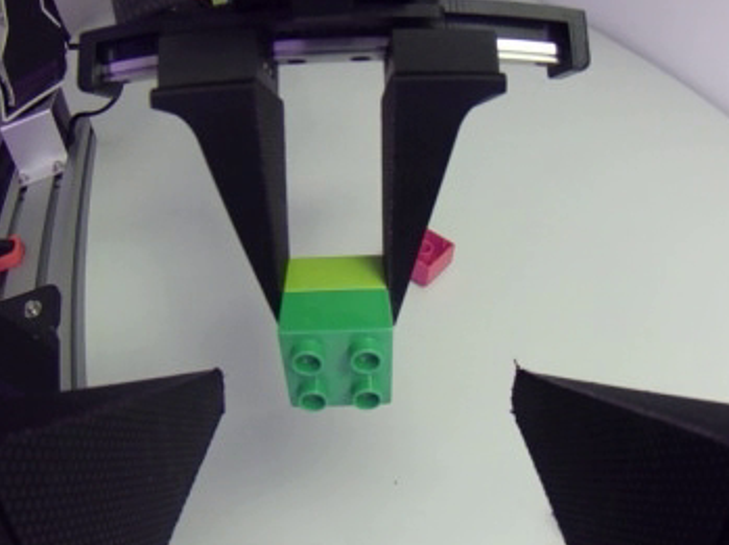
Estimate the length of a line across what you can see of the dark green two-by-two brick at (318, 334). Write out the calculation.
True size ≈ 3.0 cm
Endpoints: (278, 334), (391, 334)
Apparent size = 391 - 278 = 113 px
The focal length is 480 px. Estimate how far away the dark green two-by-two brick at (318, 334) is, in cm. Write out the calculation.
Depth = focal length · true size / apparent size = 480 · 3.0 / 113 = 12.7 cm
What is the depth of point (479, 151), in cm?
45.1
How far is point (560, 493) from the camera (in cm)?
8.6
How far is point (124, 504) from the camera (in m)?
0.062
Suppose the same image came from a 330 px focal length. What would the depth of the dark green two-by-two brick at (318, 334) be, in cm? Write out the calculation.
Depth = focal length · true size / apparent size = 330 · 3.0 / 113 = 8.8 cm
